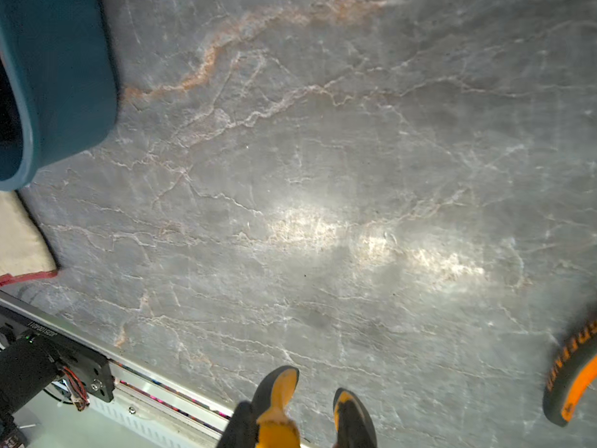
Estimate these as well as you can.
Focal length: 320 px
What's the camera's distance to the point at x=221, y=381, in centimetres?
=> Somewhere near 28.9 centimetres.
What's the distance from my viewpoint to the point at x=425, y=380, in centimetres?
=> Depth: 20.5 centimetres.
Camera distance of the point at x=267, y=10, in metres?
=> Somewhere near 0.156 metres.
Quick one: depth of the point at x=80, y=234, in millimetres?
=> I'd say 278 millimetres.
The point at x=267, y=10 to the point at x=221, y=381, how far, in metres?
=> Just about 0.269 metres.
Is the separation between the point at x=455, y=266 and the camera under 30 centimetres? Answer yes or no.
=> Yes
